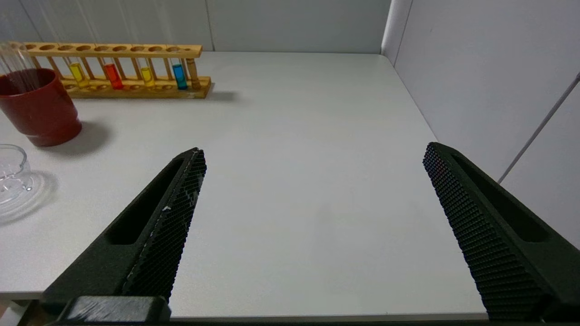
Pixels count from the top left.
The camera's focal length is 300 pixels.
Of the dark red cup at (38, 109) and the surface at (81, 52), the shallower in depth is the dark red cup at (38, 109).
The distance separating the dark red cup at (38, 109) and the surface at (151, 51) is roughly 7.4 in.
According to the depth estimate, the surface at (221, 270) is 11.6 in from the camera.
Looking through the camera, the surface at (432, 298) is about 10.9 in away.
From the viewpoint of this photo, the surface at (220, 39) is 26.8 in away.
